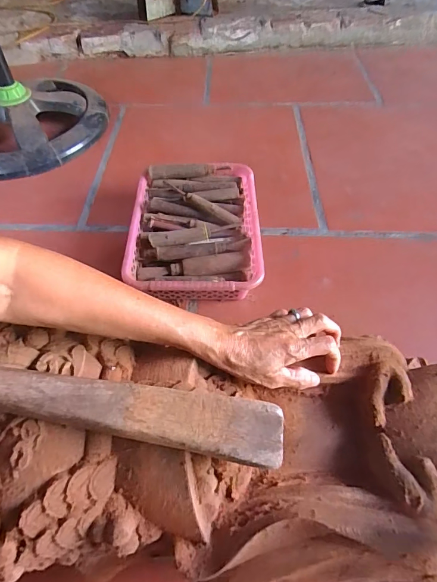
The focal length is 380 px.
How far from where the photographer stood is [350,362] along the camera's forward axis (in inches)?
18.32

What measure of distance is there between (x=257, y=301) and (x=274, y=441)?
0.356 metres

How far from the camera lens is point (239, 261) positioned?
25.70 inches

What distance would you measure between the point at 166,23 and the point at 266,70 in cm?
42.2

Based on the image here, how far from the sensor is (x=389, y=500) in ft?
1.301

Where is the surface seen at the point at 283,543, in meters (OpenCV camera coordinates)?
(0.057, 0.223, 0.389)

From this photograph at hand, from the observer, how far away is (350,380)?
18.13 inches

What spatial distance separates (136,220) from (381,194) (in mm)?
558

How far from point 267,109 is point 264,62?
29.3 centimetres

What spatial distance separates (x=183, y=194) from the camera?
0.733 m

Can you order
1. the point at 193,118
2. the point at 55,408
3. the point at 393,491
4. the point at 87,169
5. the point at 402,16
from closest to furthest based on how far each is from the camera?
the point at 55,408, the point at 393,491, the point at 87,169, the point at 193,118, the point at 402,16

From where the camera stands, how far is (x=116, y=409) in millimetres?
347

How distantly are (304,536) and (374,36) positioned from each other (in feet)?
4.972

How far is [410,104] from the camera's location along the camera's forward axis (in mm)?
1051

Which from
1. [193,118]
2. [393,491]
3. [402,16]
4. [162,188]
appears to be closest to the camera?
[393,491]

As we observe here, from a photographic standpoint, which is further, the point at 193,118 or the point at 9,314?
the point at 193,118

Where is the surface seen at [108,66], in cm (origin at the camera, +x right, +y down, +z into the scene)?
(-41.5, -85.2, 128.3)

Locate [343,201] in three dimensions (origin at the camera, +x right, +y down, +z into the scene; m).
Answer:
(0.281, -0.210, 0.848)

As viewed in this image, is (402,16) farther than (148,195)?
Yes

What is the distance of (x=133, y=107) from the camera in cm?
108.6

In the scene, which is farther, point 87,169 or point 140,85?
point 140,85

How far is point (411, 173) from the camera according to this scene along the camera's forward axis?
883mm

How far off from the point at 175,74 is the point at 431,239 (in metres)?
1.047
